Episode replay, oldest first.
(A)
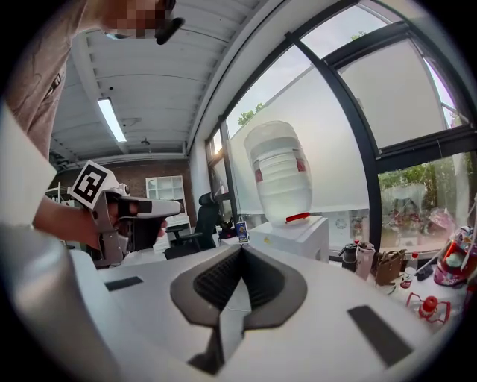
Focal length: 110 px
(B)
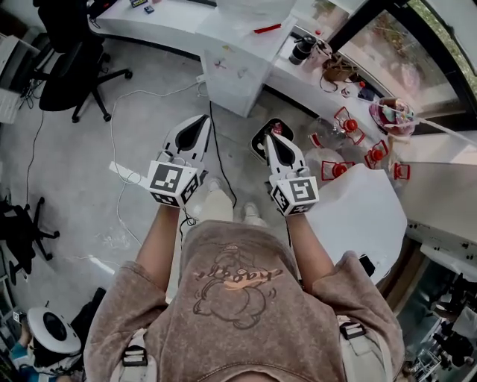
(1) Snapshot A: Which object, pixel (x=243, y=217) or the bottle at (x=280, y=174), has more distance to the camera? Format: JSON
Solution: {"estimate": "pixel (x=243, y=217)"}
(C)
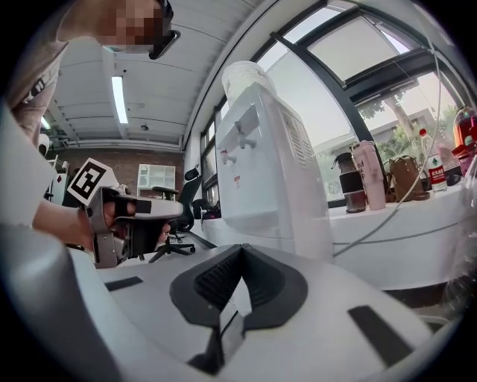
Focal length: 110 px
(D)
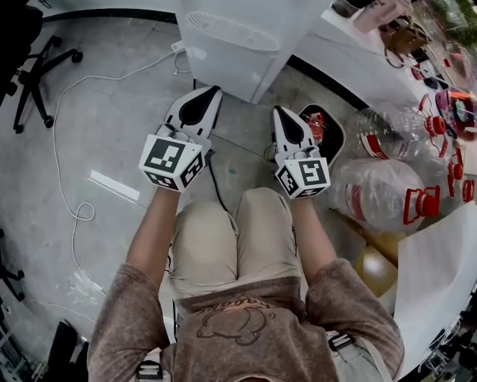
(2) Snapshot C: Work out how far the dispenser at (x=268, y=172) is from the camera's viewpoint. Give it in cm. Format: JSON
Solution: {"estimate_cm": 27}
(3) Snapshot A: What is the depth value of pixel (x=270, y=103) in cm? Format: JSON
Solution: {"estimate_cm": 105}
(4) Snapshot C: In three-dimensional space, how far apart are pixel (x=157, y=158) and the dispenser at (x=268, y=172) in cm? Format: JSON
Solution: {"estimate_cm": 379}
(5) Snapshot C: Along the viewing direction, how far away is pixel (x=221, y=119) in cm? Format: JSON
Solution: {"estimate_cm": 199}
